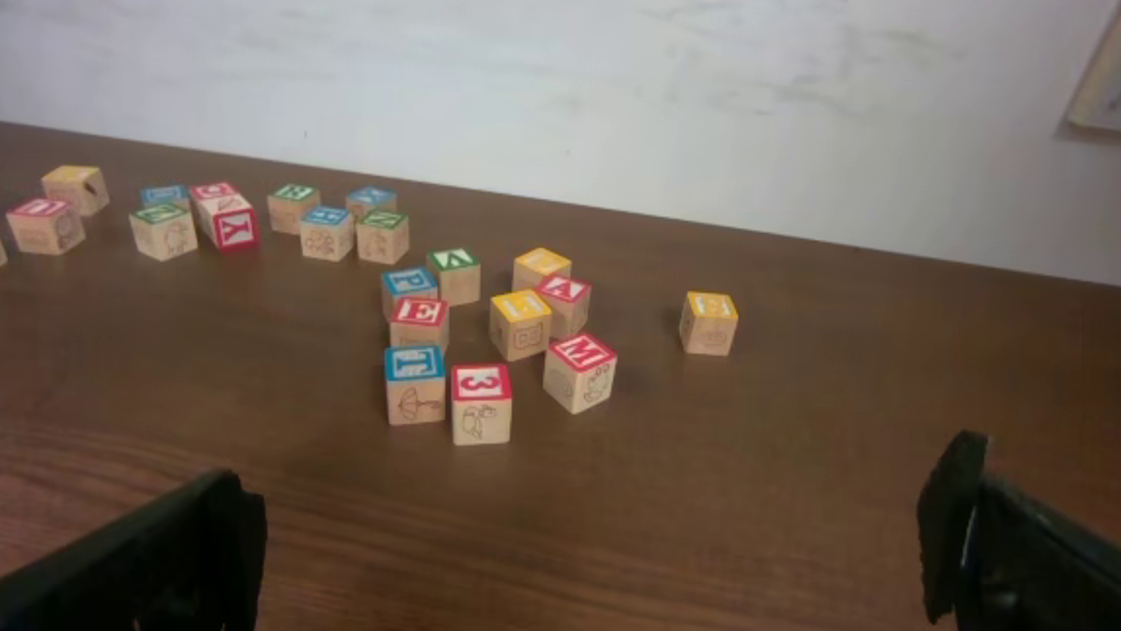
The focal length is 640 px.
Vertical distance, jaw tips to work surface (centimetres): 17
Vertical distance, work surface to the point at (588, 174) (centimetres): 3
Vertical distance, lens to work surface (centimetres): 25
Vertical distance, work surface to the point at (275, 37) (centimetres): 12
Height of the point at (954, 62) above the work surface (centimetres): 18
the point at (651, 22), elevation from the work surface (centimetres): 18
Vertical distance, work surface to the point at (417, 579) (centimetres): 0
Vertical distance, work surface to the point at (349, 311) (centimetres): 0
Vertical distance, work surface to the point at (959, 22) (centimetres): 21
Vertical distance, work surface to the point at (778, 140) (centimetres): 9
